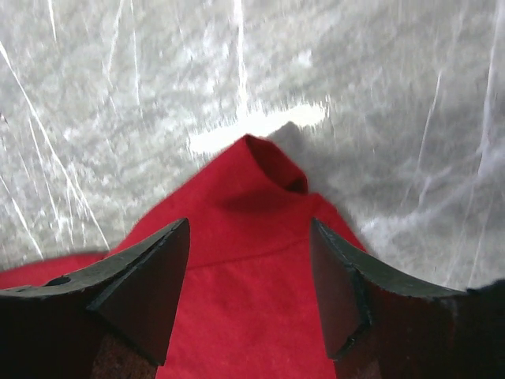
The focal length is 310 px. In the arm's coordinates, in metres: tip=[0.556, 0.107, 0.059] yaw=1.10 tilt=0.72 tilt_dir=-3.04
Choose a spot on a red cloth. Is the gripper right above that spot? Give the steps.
Red cloth: pixel (248, 317)
Where the gripper would land: (261, 215)
Error right in the image ~ -0.020 m
Error up in the image ~ -0.086 m
Image right, in the arm's axes = (cos(yaw), sin(yaw)) = (cos(1.10), sin(1.10)) = (0.454, 0.891)
Image up, in the arm's axes = (-sin(yaw), cos(yaw)) = (-0.891, 0.454)
Move = error right * image right + error up * image up = -0.020 * (0.454, 0.891) + (-0.086) * (-0.891, 0.454) = (0.068, -0.057) m
Target = tip + move = (0.556, 0.107) + (0.068, -0.057) = (0.624, 0.050) m
Length of the move = sqrt(0.068**2 + (-0.057)**2) = 0.089 m
Lined up (within 0.02 m)? 0.089 >= 0.02, so no
